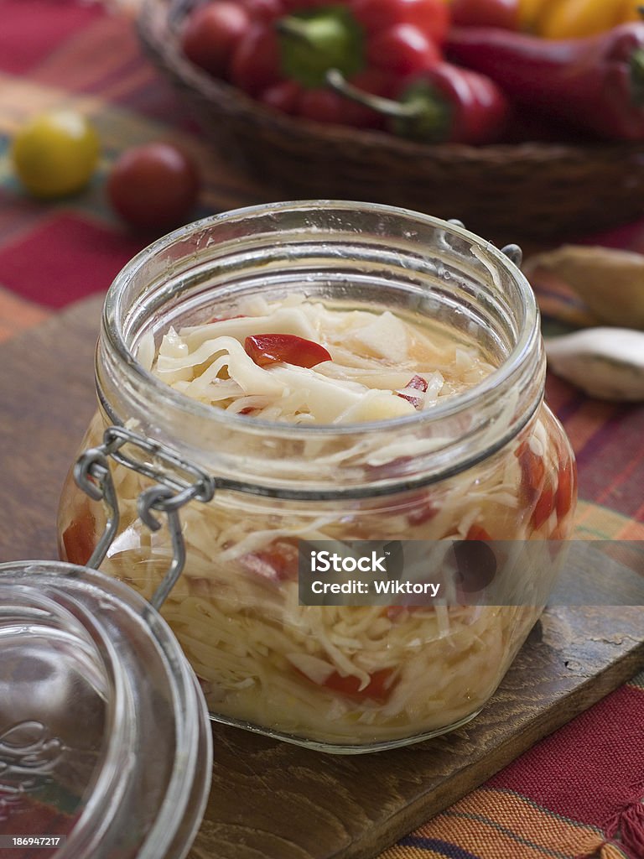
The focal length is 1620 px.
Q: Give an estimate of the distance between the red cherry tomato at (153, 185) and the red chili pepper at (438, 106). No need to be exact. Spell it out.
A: One hundred one millimetres.
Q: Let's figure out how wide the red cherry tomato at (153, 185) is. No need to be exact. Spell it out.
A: Twenty-nine millimetres.
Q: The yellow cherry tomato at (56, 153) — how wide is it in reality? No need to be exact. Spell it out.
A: Thirty millimetres.
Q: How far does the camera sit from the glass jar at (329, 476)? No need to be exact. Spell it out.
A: Two hundred ninety-eight millimetres.
